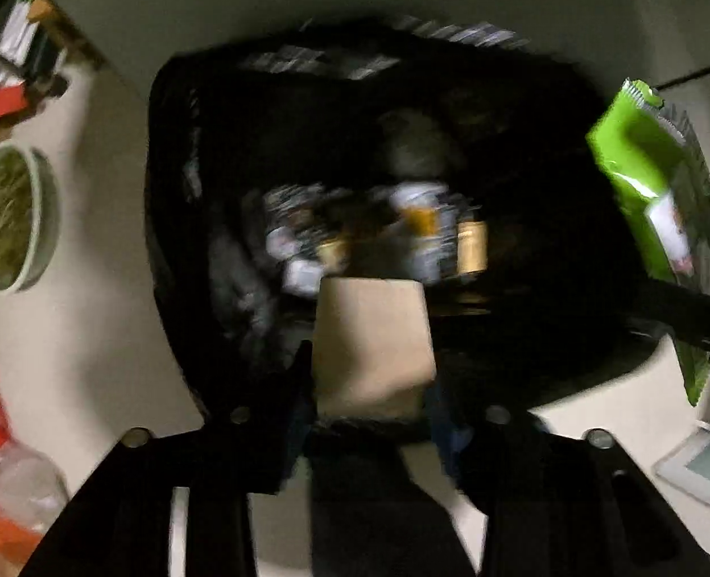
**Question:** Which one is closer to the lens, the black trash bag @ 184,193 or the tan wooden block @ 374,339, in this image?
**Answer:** The tan wooden block

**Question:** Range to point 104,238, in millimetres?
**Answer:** 490 millimetres

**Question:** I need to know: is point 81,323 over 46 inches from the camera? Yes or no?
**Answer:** No

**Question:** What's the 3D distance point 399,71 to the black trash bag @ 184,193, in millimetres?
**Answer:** 130 millimetres

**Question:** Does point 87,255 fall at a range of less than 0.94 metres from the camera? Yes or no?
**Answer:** Yes

